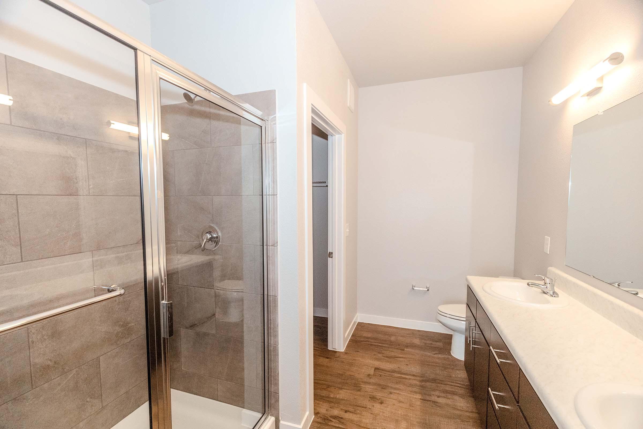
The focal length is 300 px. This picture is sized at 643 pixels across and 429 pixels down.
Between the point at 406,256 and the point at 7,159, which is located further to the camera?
the point at 406,256

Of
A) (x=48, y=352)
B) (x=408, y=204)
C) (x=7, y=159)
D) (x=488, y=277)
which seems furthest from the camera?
(x=408, y=204)

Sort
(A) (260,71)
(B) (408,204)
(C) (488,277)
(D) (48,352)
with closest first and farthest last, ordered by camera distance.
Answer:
(D) (48,352)
(A) (260,71)
(C) (488,277)
(B) (408,204)

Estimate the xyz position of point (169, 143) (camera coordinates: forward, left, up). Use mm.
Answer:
(1131, 566, 264)

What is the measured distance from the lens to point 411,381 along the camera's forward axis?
7.36 ft

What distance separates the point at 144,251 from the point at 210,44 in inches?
52.9

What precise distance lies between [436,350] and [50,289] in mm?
2727

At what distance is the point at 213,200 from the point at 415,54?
6.78 feet

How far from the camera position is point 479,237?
288 centimetres

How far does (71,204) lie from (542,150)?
110 inches

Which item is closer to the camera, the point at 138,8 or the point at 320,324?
the point at 138,8

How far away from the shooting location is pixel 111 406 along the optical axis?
132cm

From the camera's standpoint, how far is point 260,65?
1658 millimetres

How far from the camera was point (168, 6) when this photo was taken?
1873 millimetres

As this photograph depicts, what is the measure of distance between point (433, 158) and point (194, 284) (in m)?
2.51

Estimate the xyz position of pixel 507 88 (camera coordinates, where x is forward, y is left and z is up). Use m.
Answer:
(2.73, -1.67, 1.13)

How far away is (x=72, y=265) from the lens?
3.91 ft

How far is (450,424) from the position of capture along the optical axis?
1.82 m

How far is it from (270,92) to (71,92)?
0.86 metres

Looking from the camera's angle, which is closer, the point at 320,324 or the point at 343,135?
the point at 343,135

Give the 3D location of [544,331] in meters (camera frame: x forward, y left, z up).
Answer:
(1.28, -0.94, -0.49)

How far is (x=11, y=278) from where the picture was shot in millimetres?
1057

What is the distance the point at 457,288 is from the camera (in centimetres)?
299
